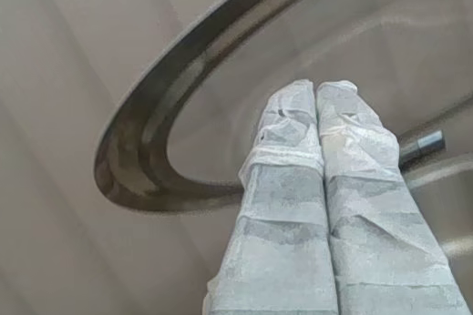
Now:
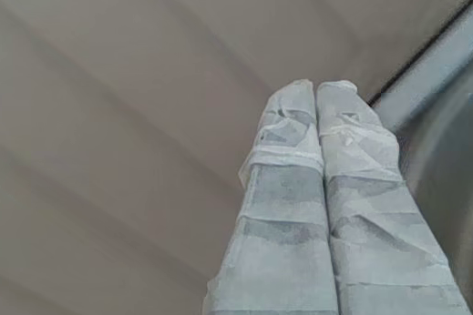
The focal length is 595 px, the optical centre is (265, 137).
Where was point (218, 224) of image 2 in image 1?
[145, 229]
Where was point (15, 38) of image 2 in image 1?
[40, 9]
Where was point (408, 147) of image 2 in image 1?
hidden
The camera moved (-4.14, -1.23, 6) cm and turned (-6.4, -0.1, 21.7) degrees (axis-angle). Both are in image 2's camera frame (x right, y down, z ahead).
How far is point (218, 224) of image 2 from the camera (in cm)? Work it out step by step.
Match in image 1: (145, 229)
Lens distortion: small
With the camera's turn undone = (145, 229) rotated by (6.4, 0.1, -21.7) degrees = (177, 200)
Parallax in x = 177 − 218 = -41 px
Pixels from centre = 177 − 265 = -88 px
Depth = (focal length × move right − pixels from centre × move ahead) ÷ parallax = (595 × (-4.14) − (-88) × 6) ÷ (-41) = (-2463.3 − (-528)) ÷ (-41) = -1935.3 ÷ (-41) = 47.2 cm
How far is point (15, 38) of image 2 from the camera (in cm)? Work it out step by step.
Match in image 1: (40, 9)
Lens distortion: small
With the camera's turn undone = (40, 9) rotated by (6.4, 0.1, -21.7) degrees = (-8, 35)
Parallax in x = -8 − 15 = -23 px
Pixels from centre = -8 − 265 = -273 px
Depth = (focal length × move right − pixels from centre × move ahead) ÷ parallax = (595 × (-4.14) − (-273) × 6) ÷ (-23) = (-2463.3 − (-1638)) ÷ (-23) = -825.3 ÷ (-23) = 35.9 cm
